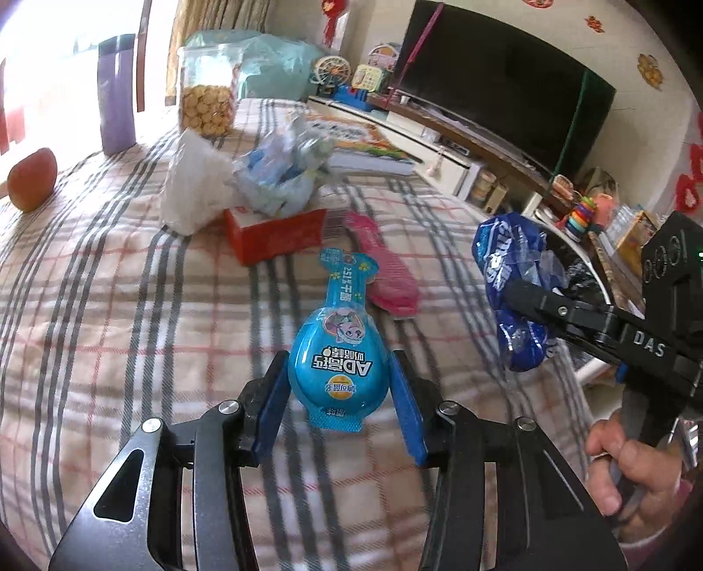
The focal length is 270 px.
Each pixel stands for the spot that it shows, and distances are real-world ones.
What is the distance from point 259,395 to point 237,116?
513 millimetres

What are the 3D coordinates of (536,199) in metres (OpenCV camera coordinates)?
(0.999, -0.450, 1.040)

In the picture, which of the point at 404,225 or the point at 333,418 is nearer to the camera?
the point at 333,418

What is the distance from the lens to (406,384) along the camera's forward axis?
3.64 inches

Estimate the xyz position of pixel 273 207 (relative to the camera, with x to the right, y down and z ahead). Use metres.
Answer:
(-0.041, -0.052, 0.165)

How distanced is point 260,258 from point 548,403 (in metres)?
0.25

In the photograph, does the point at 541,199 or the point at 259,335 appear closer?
the point at 259,335

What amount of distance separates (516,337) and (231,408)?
143mm

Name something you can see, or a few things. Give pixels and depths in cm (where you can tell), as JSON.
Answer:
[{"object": "purple tumbler", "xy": [117, 92]}, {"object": "pink comb", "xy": [387, 272], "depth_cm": 18.3}, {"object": "turquoise snack packet", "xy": [336, 352], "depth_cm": 11.0}, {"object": "orange-red fruit", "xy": [33, 180]}, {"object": "bag", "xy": [503, 258], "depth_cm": 14.3}, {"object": "red box", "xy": [277, 235], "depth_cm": 17.6}]

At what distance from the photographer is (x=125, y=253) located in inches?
6.05

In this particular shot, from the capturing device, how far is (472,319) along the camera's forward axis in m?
0.20

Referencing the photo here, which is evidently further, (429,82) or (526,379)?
(429,82)

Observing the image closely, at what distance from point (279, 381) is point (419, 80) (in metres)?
1.73

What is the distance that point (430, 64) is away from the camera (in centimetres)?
107.8

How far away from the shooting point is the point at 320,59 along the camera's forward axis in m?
1.31

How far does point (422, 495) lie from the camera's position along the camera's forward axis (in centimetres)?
10.5

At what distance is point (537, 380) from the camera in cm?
16.4

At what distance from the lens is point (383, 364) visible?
0.372 feet
